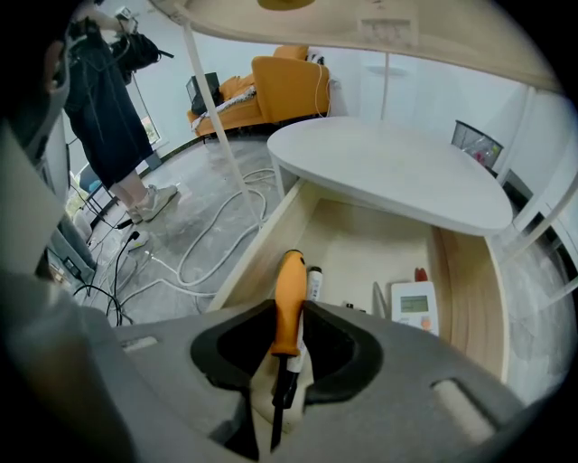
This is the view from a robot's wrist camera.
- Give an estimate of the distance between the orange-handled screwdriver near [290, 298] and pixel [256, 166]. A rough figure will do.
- 656 mm.
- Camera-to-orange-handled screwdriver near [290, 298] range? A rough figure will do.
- 102 mm.
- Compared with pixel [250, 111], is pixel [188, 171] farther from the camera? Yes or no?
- Yes.
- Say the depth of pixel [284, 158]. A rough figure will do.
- 130 mm.
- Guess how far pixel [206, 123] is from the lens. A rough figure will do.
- 1112 mm.
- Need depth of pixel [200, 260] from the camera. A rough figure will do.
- 307 mm.
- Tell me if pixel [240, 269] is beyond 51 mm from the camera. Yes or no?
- Yes.
